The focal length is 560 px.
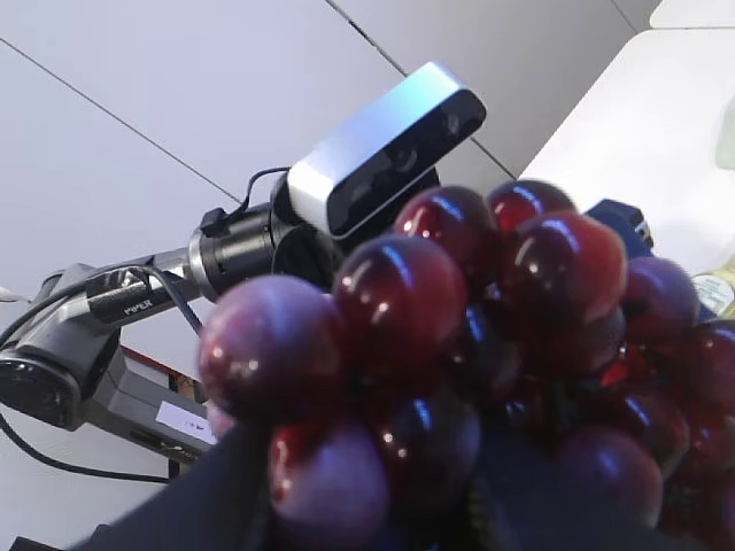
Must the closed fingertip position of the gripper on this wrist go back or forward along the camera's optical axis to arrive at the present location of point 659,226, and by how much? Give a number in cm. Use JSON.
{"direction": "forward", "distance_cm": 51.3}

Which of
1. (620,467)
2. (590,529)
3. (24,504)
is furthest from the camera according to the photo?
(24,504)

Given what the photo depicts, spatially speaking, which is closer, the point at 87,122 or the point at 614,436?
the point at 614,436

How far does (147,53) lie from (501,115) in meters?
0.727

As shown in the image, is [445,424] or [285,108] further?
[285,108]

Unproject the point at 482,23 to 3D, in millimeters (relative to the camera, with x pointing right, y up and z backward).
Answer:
(230, 470, -1156)

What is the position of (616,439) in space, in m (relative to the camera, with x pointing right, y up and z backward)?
(0.040, -0.030, -0.092)

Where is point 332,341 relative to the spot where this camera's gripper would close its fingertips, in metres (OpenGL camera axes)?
(-0.004, 0.013, 0.044)

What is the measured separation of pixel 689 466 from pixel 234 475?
0.261 ft

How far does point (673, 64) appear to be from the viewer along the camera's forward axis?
0.765m

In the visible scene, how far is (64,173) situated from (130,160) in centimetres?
11.5

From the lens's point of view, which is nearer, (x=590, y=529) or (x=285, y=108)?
(x=590, y=529)

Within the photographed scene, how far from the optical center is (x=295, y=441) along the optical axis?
7.3 centimetres

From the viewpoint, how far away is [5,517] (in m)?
0.966

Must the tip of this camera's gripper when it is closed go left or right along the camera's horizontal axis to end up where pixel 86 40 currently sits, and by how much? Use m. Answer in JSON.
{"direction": "left", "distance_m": 0.480}

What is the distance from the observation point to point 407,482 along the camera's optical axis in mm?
73

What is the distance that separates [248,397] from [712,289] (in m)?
0.517

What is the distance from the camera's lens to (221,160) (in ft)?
3.647

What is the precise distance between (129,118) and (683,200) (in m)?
0.905

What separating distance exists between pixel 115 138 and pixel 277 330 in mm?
1091

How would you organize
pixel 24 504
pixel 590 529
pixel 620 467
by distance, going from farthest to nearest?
pixel 24 504
pixel 620 467
pixel 590 529

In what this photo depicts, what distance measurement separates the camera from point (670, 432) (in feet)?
0.315

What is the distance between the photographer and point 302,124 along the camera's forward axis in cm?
113.0

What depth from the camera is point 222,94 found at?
3.492 ft

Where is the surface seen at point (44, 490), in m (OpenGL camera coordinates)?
(-0.589, -0.429, -1.027)

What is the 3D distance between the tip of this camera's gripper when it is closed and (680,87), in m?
0.765

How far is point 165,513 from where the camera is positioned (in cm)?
6.7
